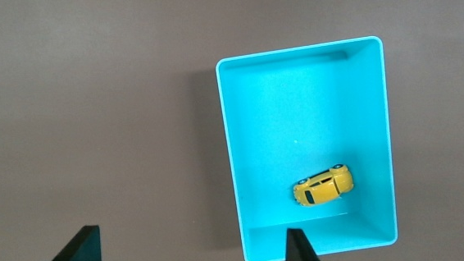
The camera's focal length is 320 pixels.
The estimated width of the car is 49 mm.
Along its longest axis, the car measures 106 mm.
The segment joining the bin at (307, 60) and the car at (323, 185) has a length of 217 mm.
The bin sits 550 mm from the camera.
The distance from the camera to the car is 544 mm.
